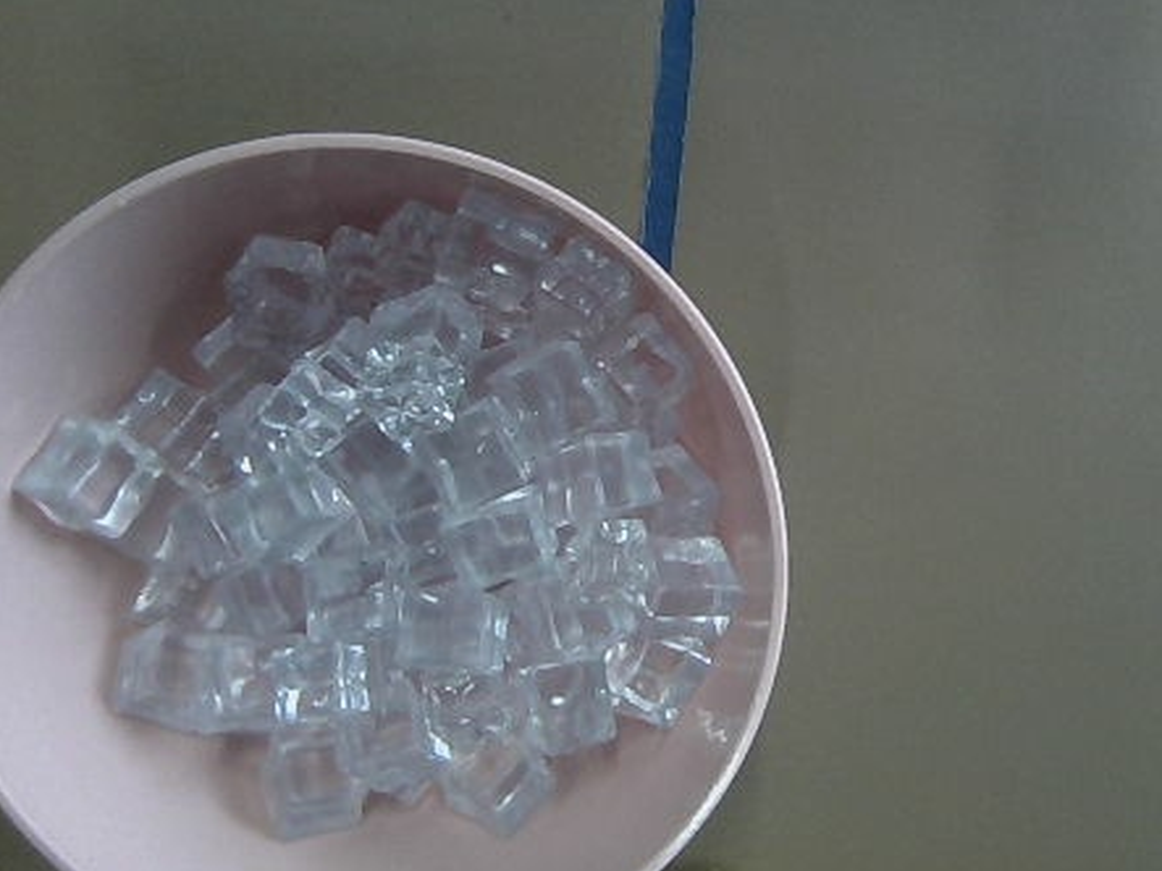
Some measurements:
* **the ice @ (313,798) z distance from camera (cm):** 33.4
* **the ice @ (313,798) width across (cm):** 2.4
